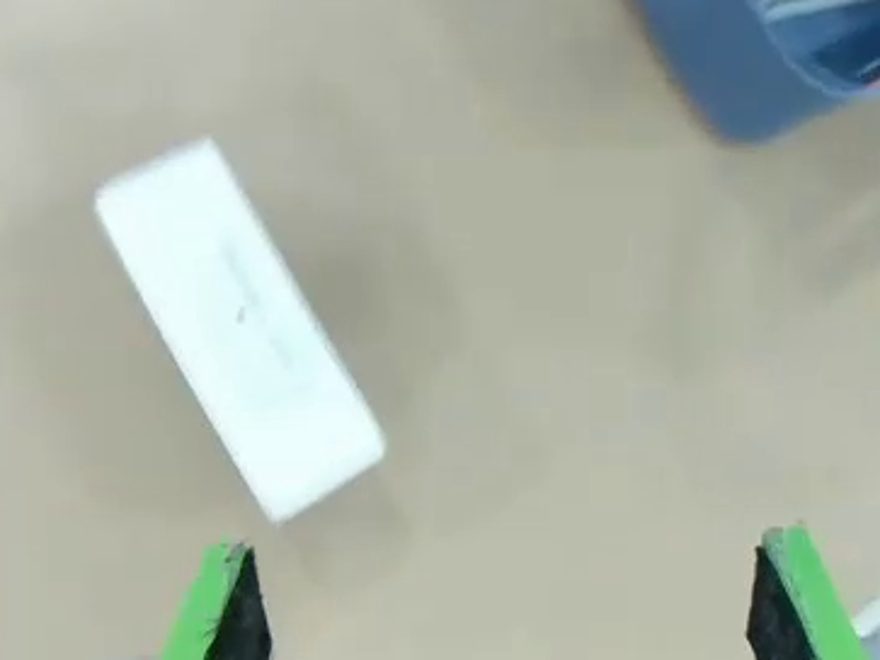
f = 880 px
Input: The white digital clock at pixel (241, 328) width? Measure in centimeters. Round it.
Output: About 5 cm.
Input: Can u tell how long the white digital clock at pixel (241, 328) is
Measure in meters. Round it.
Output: Around 0.13 m long.
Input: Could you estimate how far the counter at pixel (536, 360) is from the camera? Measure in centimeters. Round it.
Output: Close to 39 cm.
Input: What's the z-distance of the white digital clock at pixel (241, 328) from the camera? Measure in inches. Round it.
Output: Estimated at 11 in.
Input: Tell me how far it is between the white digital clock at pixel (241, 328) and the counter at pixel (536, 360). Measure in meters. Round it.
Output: About 0.14 m.
